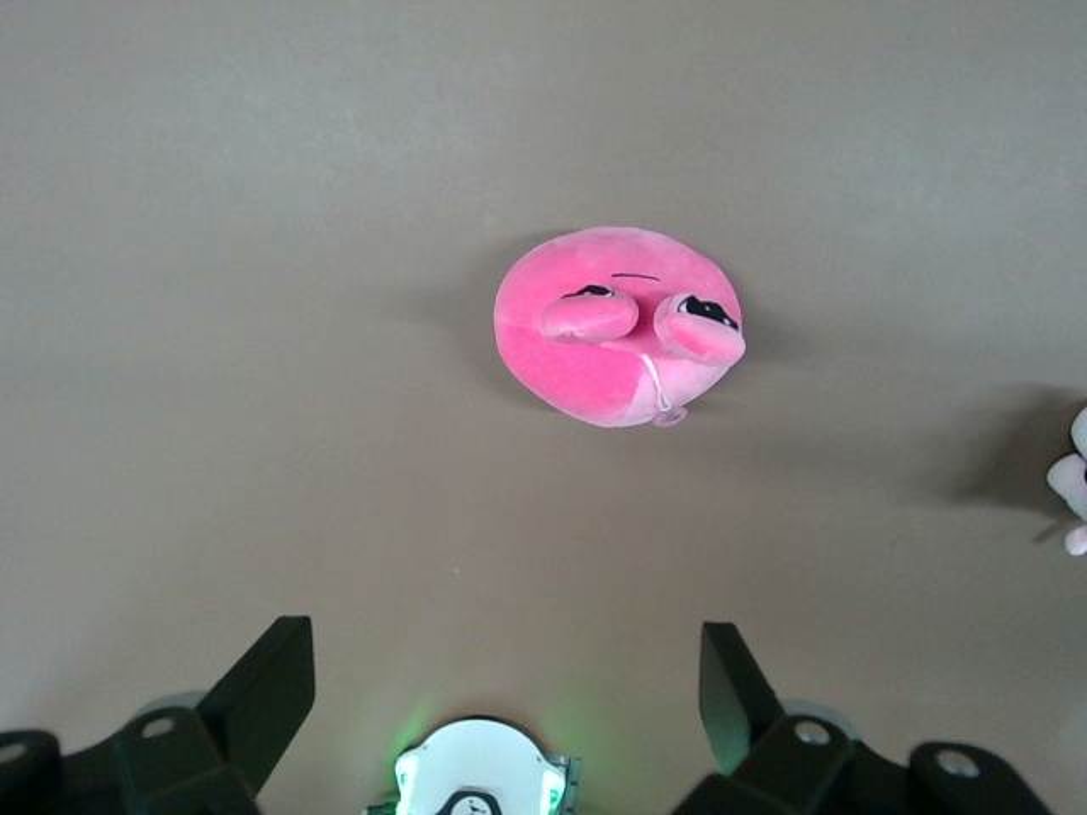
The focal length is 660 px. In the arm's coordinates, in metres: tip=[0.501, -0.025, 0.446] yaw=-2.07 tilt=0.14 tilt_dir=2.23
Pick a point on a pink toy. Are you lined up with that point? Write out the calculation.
Pink toy: pixel (617, 323)
Where the gripper would land: (559, 398)
Error right in the image ~ 0.040 m
Error up in the image ~ 0.063 m
Image right, in the arm's axes = (cos(yaw), sin(yaw)) = (cos(-2.07), sin(-2.07)) = (-0.479, -0.878)
Image up, in the arm's axes = (-sin(yaw), cos(yaw)) = (0.878, -0.479)
Move = error right * image right + error up * image up = 0.040 * (-0.479, -0.878) + 0.063 * (0.878, -0.479) = (0.036, -0.065) m
Target = tip + move = (0.501, -0.025) + (0.036, -0.065) = (0.537, -0.090) m
Length of the move = sqrt(0.036**2 + (-0.065)**2) = 0.074 m
Lined up (within 0.02 m)? 0.074 >= 0.02, so no
